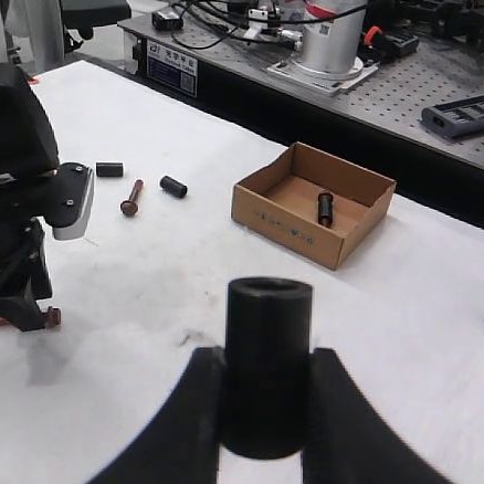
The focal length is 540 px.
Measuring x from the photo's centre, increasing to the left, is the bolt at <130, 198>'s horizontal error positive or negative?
positive
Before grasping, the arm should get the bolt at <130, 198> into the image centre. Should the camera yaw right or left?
left
